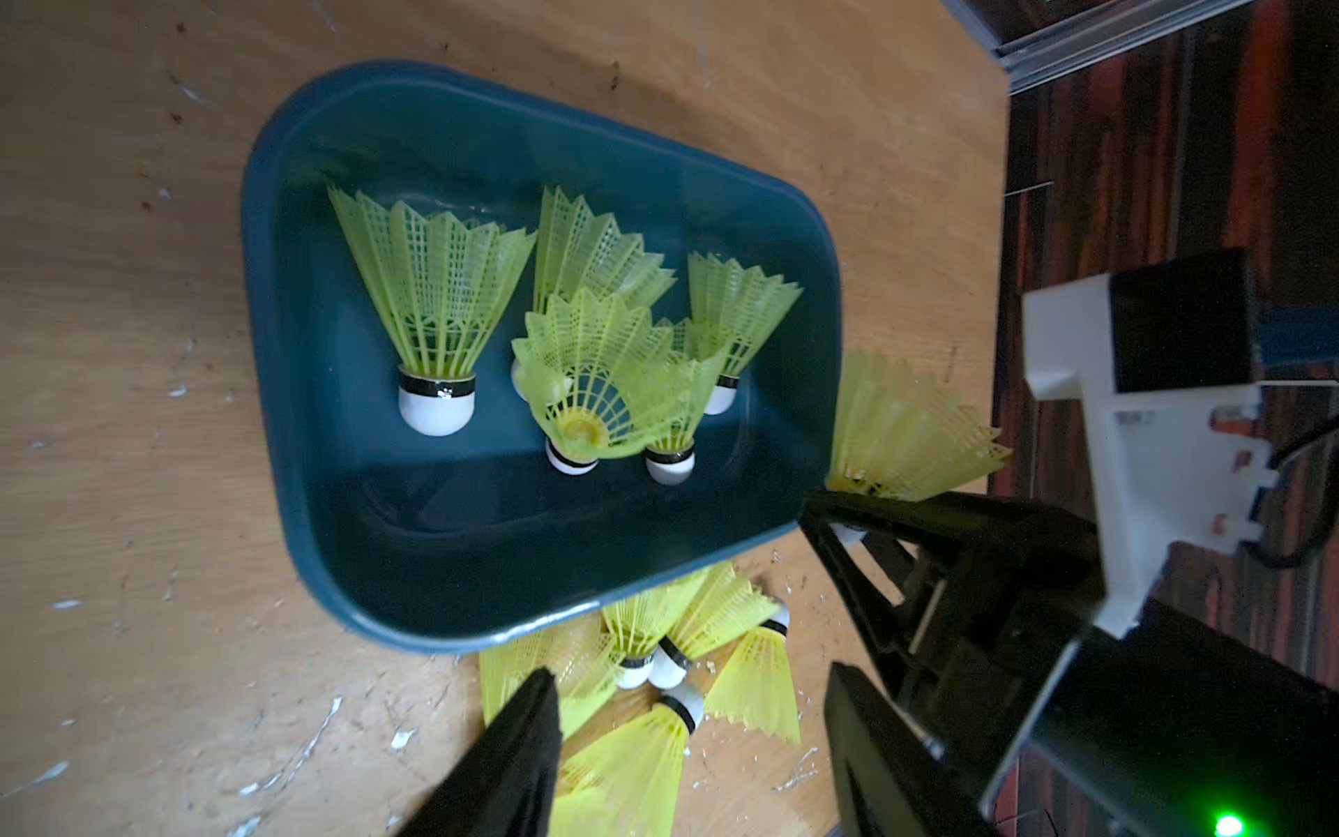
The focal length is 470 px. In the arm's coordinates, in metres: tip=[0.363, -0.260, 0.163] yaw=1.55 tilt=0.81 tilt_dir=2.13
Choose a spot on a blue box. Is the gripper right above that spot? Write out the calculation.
Blue box: pixel (448, 545)
Spot straight below the gripper: (460, 529)
Error right in the image ≈ -0.005 m
Error up in the image ≈ -0.005 m
Image right, in the arm's axes = (cos(yaw), sin(yaw)) = (cos(1.55), sin(1.55)) = (0.021, 1.000)
Image up, in the arm's axes = (-sin(yaw), cos(yaw)) = (-1.000, 0.021)
Move = error right * image right + error up * image up = -0.005 * (0.021, 1.000) + (-0.005) * (-1.000, 0.021) = (0.005, -0.005) m
Target = tip + move = (0.363, -0.260) + (0.005, -0.005) = (0.368, -0.265) m
Distance to move = sqrt(0.005^2 + (-0.005)^2) = 0.007 m
Lined up (within 0.02 m)? 0.007 < 0.02, so yes
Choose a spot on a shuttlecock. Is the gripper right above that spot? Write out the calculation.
Shuttlecock: pixel (439, 268)
Spot straight below the gripper: (460, 529)
Error right in the image ≈ -0.018 m
Error up in the image ≈ 0.094 m
Image right, in the arm's axes = (cos(yaw), sin(yaw)) = (cos(1.55), sin(1.55)) = (0.021, 1.000)
Image up, in the arm's axes = (-sin(yaw), cos(yaw)) = (-1.000, 0.021)
Move = error right * image right + error up * image up = -0.018 * (0.021, 1.000) + 0.094 * (-1.000, 0.021) = (-0.094, -0.016) m
Target = tip + move = (0.363, -0.260) + (-0.094, -0.016) = (0.269, -0.276) m
Distance to move = sqrt((-0.094)^2 + (-0.016)^2) = 0.095 m
Lined up (within 0.02 m)? 0.095 >= 0.02, so no
